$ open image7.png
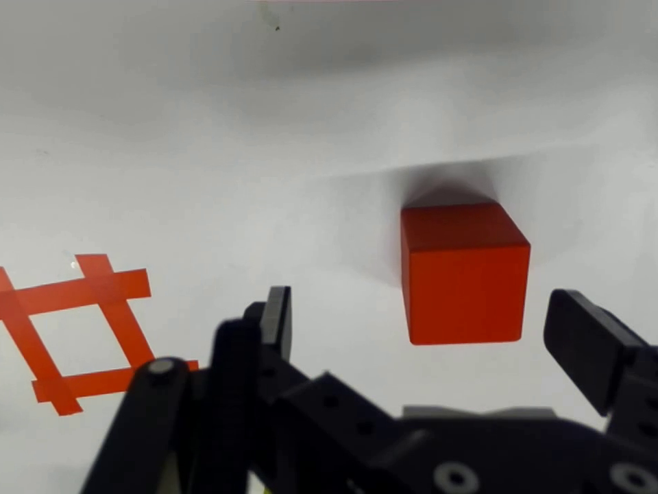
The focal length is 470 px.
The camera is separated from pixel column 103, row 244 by 259 millimetres.
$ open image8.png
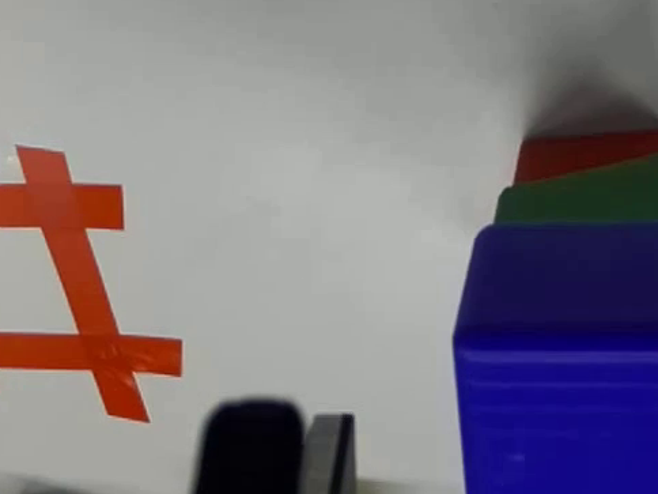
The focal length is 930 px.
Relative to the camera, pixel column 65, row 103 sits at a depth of 342 millimetres.
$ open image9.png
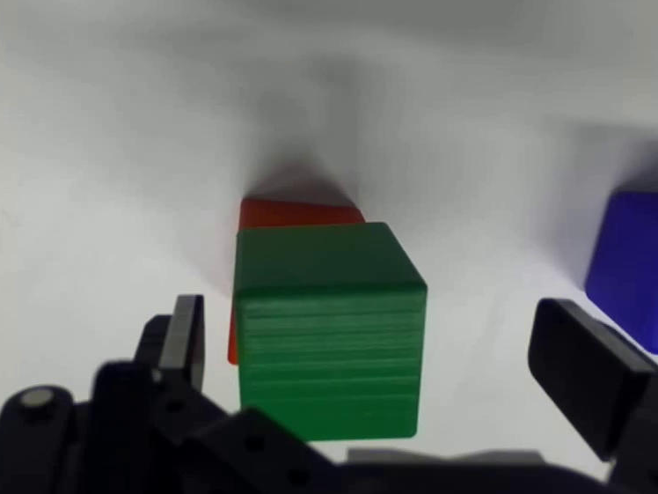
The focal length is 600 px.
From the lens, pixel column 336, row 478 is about 84 millimetres away.
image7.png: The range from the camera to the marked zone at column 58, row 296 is 275 millimetres.
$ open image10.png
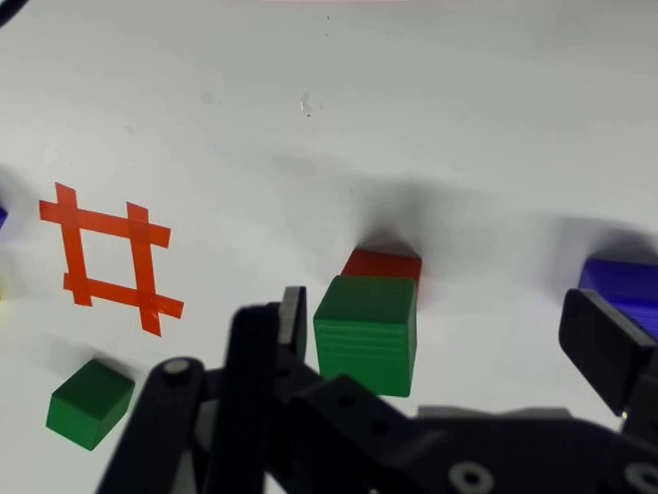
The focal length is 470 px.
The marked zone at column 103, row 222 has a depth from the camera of 386 millimetres.
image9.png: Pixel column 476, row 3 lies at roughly 231 millimetres from the camera.
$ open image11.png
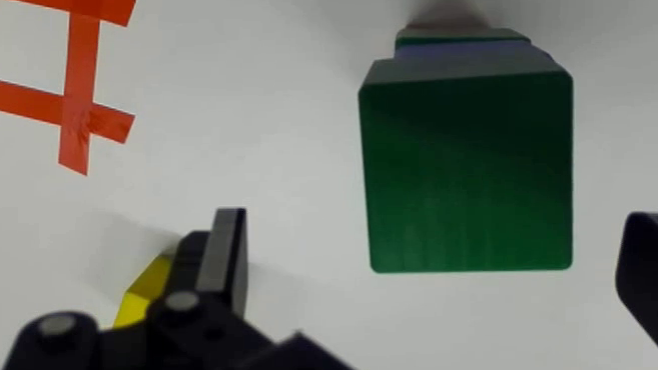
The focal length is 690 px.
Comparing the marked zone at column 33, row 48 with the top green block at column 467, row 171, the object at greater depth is the marked zone.
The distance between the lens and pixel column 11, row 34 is 380 millimetres.
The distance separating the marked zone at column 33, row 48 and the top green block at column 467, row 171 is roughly 305 millimetres.
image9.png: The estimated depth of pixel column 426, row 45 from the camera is 234 millimetres.
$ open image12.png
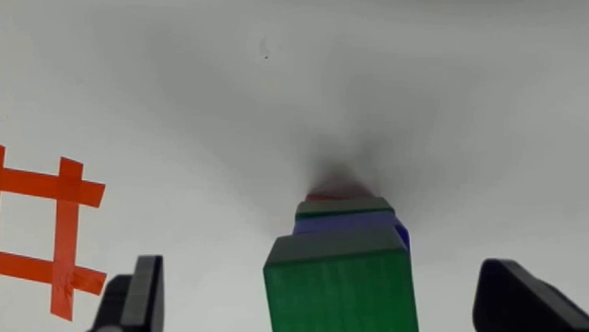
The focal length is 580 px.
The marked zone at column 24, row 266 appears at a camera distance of 415 millimetres.
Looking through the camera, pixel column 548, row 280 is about 399 millimetres away.
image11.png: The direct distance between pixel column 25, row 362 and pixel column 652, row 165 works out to 340 millimetres.
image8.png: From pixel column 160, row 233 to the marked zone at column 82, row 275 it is 41 millimetres.
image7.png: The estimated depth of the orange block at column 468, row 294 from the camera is 203 millimetres.
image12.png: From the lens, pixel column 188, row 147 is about 402 millimetres away.
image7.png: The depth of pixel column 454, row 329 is 212 millimetres.
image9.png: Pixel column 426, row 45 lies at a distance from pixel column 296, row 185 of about 73 millimetres.
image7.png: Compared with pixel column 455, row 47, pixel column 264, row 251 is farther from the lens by 48 millimetres.
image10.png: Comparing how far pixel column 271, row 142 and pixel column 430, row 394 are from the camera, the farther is pixel column 430, row 394.
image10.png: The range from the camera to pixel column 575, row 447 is 79 millimetres.
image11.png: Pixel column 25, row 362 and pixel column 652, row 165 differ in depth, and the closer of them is pixel column 25, row 362.
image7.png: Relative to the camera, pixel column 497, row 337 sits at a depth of 212 millimetres.
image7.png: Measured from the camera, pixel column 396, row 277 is 259 millimetres away.
